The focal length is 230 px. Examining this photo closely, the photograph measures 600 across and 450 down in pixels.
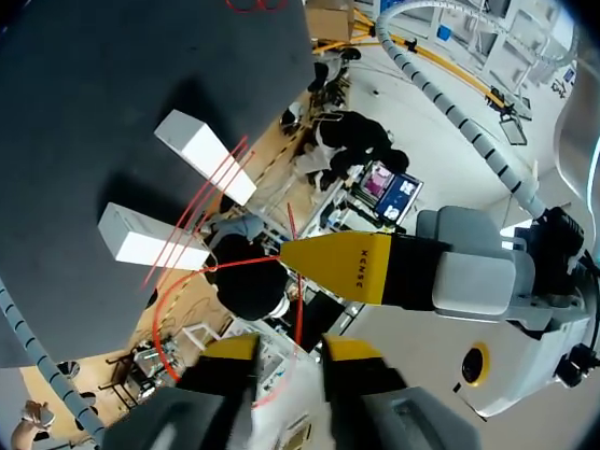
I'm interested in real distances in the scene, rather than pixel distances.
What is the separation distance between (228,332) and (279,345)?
3.692 ft

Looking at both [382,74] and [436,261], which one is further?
[382,74]

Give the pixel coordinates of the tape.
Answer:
(156, 321)

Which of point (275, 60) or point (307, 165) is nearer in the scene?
point (275, 60)

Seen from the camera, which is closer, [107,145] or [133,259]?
[107,145]

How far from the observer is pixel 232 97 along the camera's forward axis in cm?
45.2

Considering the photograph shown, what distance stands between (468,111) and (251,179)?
7.983 ft

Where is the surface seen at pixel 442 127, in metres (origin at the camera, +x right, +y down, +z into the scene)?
(1.710, -1.192, 2.159)

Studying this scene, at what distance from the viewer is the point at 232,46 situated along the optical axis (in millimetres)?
349

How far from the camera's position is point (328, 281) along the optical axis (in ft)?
0.286

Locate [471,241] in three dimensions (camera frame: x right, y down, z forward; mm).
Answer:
(64, 5, 66)

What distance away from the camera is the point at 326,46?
1.354 m

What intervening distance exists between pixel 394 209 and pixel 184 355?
404.1cm

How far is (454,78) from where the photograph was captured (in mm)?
1454

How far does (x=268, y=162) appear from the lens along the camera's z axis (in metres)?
2.291

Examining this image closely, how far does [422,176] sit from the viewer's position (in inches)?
130.26

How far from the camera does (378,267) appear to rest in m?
0.077

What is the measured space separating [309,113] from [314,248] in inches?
100.78
